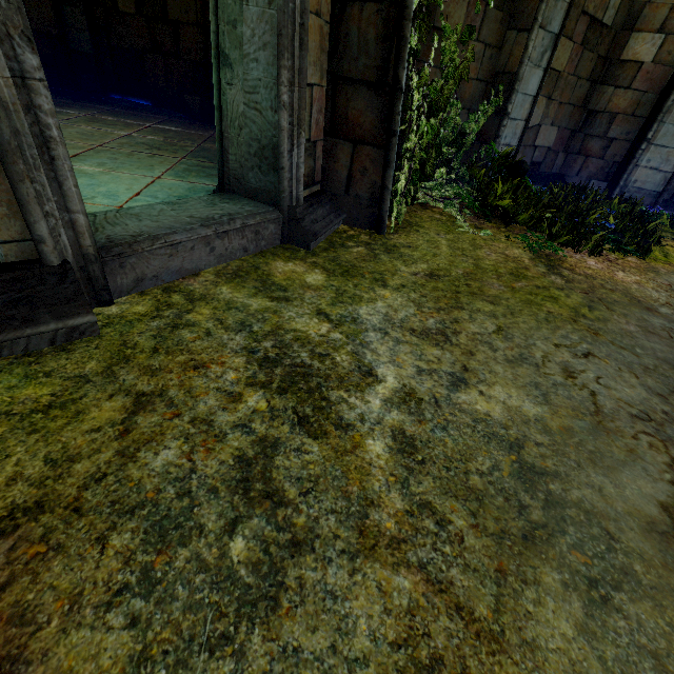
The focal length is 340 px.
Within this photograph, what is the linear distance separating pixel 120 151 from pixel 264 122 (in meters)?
3.28

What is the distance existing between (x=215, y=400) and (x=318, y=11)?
323 centimetres

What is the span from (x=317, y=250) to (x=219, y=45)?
1744 millimetres

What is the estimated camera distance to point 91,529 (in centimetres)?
112

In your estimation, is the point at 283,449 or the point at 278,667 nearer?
the point at 278,667

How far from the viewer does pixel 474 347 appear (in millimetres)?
2336

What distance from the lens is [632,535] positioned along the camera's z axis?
1348 mm

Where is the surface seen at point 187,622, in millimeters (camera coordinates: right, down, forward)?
(-423, 812, 957)

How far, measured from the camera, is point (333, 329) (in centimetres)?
233

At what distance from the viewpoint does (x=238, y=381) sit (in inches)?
71.3

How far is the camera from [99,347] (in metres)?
1.86

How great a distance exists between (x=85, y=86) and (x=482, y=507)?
11.2 m

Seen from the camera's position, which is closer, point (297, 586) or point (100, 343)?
point (297, 586)

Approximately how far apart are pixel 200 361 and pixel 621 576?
2050mm

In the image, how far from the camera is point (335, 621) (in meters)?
1.01

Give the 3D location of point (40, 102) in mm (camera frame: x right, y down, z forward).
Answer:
(-1344, -1062, 1527)

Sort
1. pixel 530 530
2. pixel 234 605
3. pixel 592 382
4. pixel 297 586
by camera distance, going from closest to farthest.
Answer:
pixel 234 605, pixel 297 586, pixel 530 530, pixel 592 382

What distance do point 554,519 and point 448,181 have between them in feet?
18.8

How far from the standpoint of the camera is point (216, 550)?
112cm

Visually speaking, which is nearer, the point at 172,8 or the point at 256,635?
the point at 256,635

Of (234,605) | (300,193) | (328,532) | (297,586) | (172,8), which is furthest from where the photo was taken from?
(172,8)

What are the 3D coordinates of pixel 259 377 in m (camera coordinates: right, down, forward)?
(-0.43, 0.22, 1.86)

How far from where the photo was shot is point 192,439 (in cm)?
148
